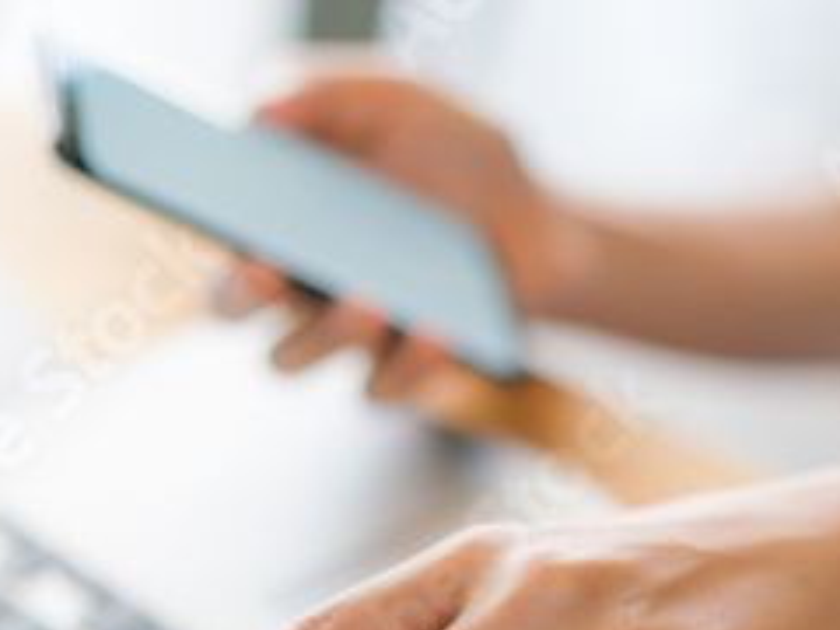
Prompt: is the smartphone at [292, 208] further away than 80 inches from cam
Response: no

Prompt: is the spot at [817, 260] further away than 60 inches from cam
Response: no

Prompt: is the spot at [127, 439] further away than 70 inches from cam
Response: no

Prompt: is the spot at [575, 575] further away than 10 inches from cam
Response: yes

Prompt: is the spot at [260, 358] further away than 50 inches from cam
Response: no

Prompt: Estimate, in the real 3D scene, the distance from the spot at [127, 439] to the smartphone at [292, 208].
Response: about 3.0 inches

